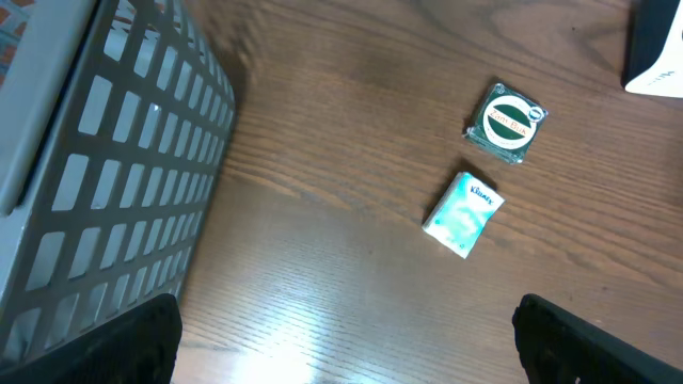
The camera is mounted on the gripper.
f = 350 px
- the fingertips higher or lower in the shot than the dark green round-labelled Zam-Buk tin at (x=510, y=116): Lower
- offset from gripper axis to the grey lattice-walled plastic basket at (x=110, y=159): Left 0.120 m, then up 0.010 m
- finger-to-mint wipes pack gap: 0.284 m
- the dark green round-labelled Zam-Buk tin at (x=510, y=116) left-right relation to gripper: Right
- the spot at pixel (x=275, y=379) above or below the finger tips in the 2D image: Below
